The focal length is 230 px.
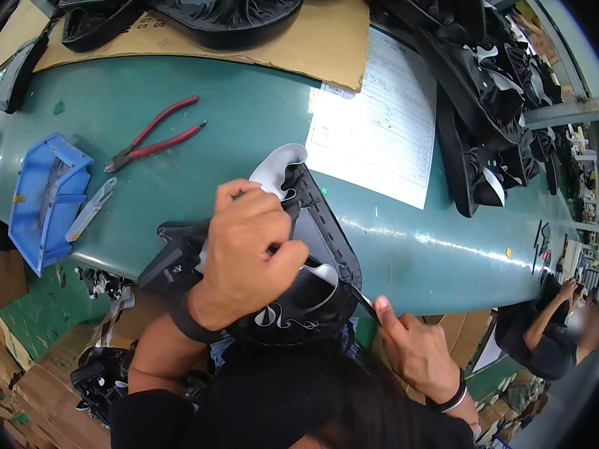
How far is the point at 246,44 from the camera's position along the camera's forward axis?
22.8cm

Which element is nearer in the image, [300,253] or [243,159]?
[300,253]

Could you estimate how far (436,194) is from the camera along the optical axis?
33.5 centimetres

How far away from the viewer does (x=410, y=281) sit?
0.34m

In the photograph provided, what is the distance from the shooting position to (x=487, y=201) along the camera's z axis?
27.3 cm

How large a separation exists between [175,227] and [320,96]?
0.816 feet

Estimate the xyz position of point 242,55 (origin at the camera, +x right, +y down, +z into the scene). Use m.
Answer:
(-0.071, -0.222, 0.237)

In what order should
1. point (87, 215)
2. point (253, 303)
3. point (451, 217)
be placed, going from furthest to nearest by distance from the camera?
point (451, 217) → point (87, 215) → point (253, 303)

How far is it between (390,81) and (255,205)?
12.21 inches

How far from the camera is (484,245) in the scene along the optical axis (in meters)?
0.38

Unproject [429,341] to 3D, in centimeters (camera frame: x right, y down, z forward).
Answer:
(14.1, 12.5, 19.6)

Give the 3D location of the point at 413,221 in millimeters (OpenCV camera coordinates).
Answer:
(177, -4, 330)

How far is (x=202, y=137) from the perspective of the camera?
0.842 ft

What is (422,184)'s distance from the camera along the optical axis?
32.9 centimetres

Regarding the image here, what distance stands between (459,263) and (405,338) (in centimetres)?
27.0

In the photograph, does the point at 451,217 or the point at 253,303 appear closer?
the point at 253,303

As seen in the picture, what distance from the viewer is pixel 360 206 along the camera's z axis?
30.9 cm

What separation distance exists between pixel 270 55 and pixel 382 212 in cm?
26.7

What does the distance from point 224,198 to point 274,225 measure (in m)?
0.06

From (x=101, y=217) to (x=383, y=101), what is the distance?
45.0 centimetres

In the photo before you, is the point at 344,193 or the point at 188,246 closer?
the point at 188,246

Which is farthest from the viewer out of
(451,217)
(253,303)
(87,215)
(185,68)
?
(451,217)

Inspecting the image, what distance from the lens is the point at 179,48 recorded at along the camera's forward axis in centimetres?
21.7
